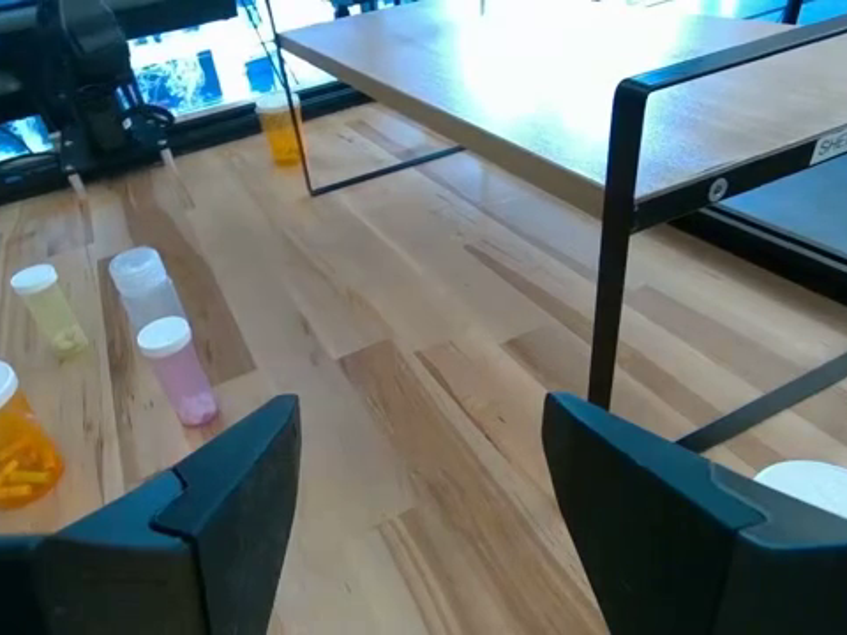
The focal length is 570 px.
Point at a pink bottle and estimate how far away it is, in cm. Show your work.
Position in the image: (166, 336)
Endpoints: (158, 379), (200, 365)
Span in the image = √((200 − 158)² + (379 − 365)²) = 44 px
True span ≈ 2.2 cm
Distance from the camera = focal length × true span / span in the image = 570 × 2.2 / 44 = 28.5 cm
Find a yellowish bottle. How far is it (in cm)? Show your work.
Position in the image: (37, 290)
Endpoints: (29, 269), (71, 354)
Span in the image = √((71 − 29)² + (354 − 269)²) = 95 px
True span ≈ 6.4 cm
Distance from the camera = focal length × true span / span in the image = 570 × 6.4 / 95 = 38.4 cm
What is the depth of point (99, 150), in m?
0.664
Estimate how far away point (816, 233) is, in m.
0.375
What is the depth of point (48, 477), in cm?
29.9
